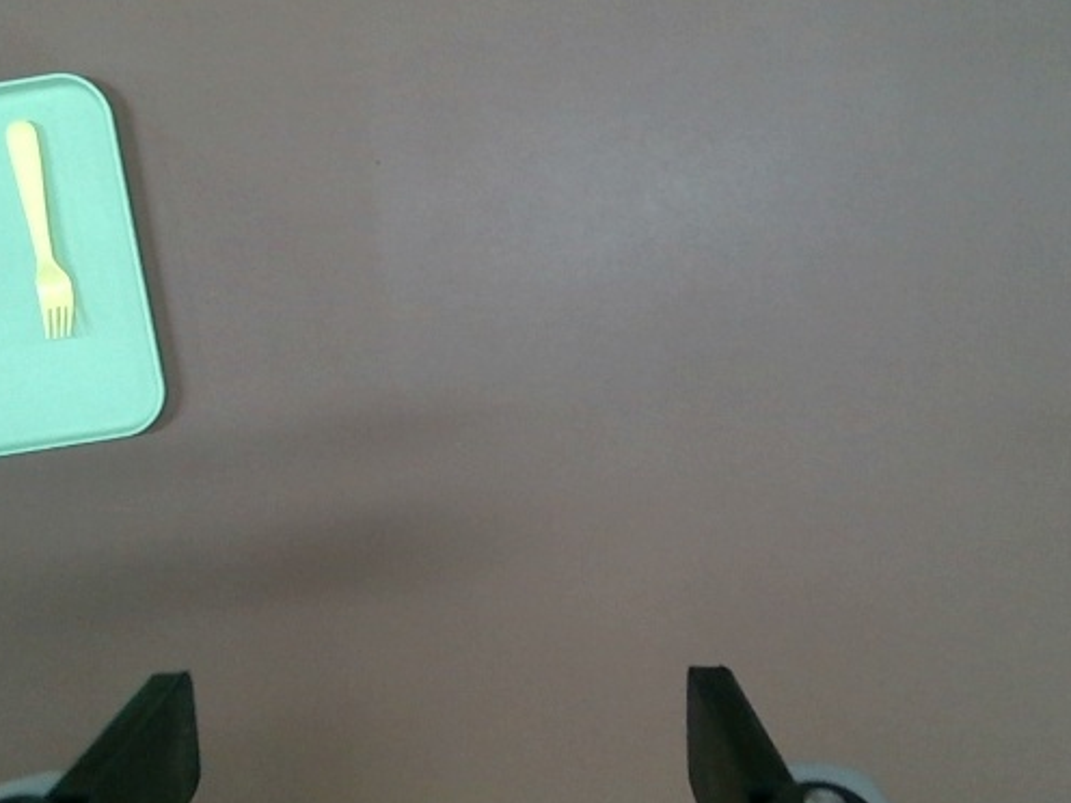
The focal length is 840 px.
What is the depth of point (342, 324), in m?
0.614
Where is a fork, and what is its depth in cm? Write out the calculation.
Position in the image: (39, 227)
Edge pixels: (21, 122), (64, 338)
Apparent size = √((64 − 21)² + (338 − 122)²) = 220 px
Actual size ≈ 15.8 cm
Distance = focal length × actual size / apparent size = 840 × 15.8 / 220 = 60.3 cm
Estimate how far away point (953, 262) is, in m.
0.608
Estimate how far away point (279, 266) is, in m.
0.610
